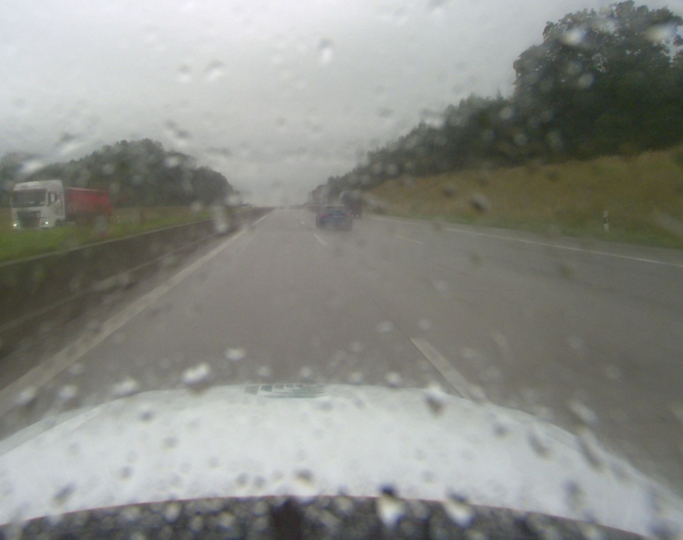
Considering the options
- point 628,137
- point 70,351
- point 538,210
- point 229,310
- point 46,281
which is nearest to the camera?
point 70,351

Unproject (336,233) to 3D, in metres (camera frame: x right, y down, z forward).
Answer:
(-0.45, -1.88, 24.64)

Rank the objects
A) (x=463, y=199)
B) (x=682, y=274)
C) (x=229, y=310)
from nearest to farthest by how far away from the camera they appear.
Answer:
(x=229, y=310)
(x=682, y=274)
(x=463, y=199)

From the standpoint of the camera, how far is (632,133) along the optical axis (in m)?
66.8

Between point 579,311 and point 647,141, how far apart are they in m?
68.0

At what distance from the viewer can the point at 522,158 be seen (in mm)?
75000

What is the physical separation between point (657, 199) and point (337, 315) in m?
23.0

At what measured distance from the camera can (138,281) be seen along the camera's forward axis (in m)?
9.10

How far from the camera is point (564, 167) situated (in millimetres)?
40747

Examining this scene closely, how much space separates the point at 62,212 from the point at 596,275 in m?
32.1

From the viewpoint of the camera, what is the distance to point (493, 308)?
7375 mm

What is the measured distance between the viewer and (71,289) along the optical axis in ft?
21.7

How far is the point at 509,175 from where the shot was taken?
4938 centimetres

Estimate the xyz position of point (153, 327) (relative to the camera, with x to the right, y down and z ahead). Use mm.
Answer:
(-2392, 695, 6009)

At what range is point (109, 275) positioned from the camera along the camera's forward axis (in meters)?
7.76

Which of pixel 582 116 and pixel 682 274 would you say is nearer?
pixel 682 274

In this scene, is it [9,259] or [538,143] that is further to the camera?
[538,143]

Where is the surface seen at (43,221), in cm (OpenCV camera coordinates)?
(-2008, -313, 3026)

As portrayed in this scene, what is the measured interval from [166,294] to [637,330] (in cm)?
668

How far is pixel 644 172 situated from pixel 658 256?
1822 centimetres

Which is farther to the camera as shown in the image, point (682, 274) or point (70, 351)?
point (682, 274)

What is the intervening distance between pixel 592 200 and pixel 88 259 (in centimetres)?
2680

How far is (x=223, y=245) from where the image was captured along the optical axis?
17.9 metres
